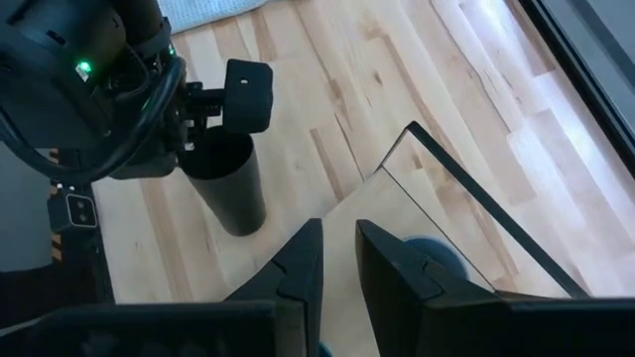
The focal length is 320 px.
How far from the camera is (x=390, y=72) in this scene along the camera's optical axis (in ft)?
1.637

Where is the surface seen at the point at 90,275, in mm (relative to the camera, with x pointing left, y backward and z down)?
(300, -426, 131)

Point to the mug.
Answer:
(436, 252)

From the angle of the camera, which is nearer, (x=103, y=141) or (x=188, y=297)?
(x=103, y=141)

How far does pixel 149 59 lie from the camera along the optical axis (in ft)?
0.710

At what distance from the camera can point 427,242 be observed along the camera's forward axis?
0.306 meters

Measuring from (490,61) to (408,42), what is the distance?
0.132m

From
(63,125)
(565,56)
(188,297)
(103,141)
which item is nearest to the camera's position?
(63,125)

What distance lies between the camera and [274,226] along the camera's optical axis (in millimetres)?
439

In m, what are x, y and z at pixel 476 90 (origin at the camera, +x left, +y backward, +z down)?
(-0.245, -0.490, -0.131)

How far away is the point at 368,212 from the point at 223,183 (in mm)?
179

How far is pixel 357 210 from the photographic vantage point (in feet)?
1.310

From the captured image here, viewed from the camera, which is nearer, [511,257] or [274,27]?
[511,257]

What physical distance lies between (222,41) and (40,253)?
1.203m

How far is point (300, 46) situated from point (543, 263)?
0.430 m

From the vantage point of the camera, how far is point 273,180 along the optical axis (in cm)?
45.6

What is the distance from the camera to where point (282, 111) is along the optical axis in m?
0.483

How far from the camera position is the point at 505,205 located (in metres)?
0.445
